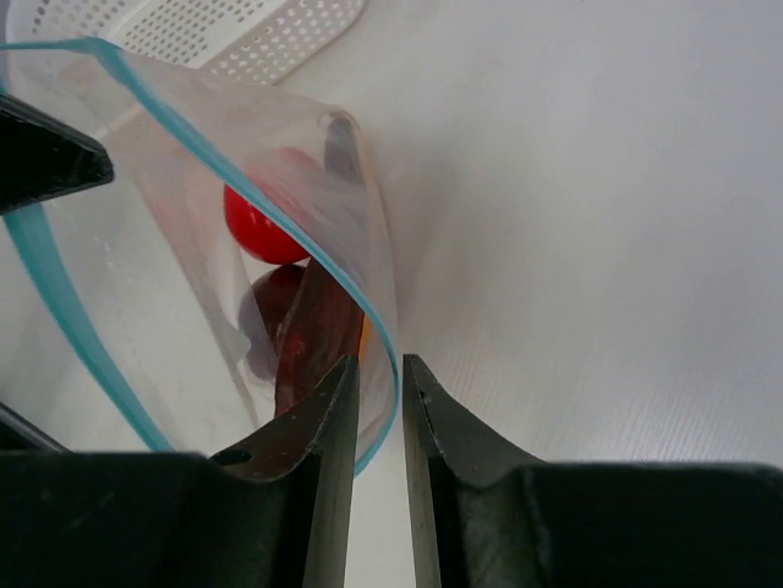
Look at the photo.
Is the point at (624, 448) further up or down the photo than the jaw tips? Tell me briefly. In the photo, the point at (624, 448) appears further down.
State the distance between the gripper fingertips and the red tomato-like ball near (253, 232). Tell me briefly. About 8.5 in straight-line.
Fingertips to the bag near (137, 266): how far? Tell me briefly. 15.9 in, roughly.
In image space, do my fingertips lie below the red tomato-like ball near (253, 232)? Yes.
